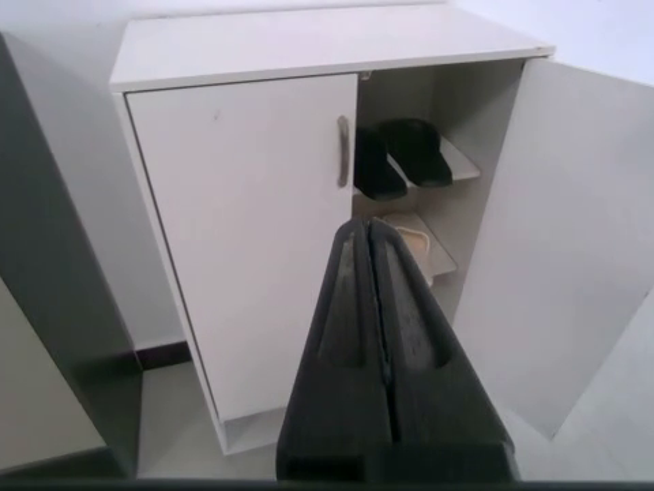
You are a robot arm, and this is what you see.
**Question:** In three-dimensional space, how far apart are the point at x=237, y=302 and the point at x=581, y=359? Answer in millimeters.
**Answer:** 516 mm

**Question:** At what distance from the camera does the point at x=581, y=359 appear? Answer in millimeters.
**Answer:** Its depth is about 672 mm.

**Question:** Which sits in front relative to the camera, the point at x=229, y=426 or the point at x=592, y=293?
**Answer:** The point at x=592, y=293, I think.

